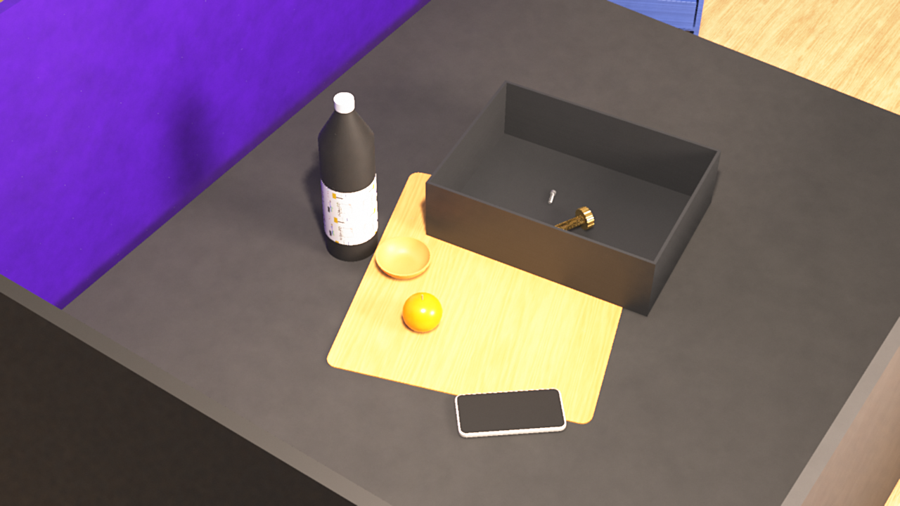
> Tell me the distance from the viewpoint to the bowl located at (403,256). Tell me briefly.
237 cm.
> Let me check the distance from the phone located at (510,412) to the bowl located at (403,256). Tell me briefly.
Roughly 37 cm.
> Report the depth value at the bolt located at (579,220). Tell me briefly.
240 cm.
